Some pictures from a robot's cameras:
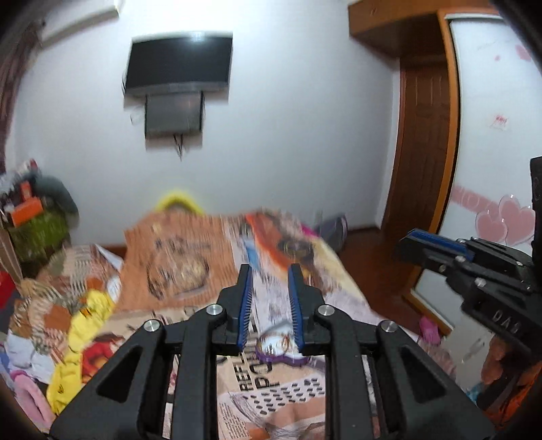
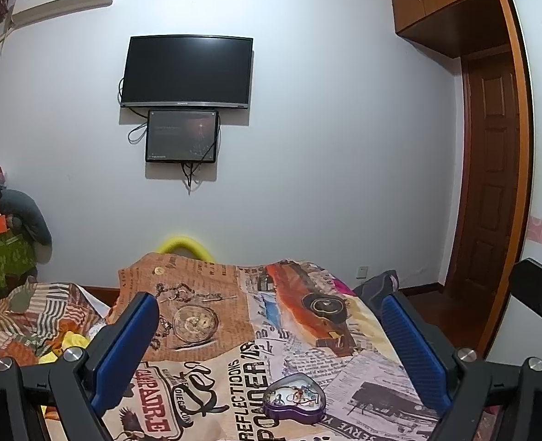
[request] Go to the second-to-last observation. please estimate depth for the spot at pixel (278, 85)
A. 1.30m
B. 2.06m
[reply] A
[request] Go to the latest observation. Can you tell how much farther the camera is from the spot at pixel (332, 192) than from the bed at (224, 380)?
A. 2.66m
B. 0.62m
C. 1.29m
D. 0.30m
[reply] C
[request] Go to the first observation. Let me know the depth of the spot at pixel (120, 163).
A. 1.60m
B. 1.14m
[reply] B
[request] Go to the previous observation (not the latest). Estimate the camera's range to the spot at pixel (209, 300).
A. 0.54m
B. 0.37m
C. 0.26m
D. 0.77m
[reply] A
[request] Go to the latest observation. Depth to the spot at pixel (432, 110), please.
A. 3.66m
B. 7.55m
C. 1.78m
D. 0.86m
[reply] C
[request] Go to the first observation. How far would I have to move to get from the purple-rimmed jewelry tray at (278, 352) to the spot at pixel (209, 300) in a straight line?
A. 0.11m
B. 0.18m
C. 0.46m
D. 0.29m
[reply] D
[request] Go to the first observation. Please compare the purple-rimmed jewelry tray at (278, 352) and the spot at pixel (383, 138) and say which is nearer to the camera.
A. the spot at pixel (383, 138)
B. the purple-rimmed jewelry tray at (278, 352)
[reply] B
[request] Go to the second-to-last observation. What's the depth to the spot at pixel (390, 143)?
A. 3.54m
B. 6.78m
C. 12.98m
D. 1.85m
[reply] D
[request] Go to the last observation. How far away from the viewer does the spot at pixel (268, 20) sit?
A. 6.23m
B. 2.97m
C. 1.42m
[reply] C
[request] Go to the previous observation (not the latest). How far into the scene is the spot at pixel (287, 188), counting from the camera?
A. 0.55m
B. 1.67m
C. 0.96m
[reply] B
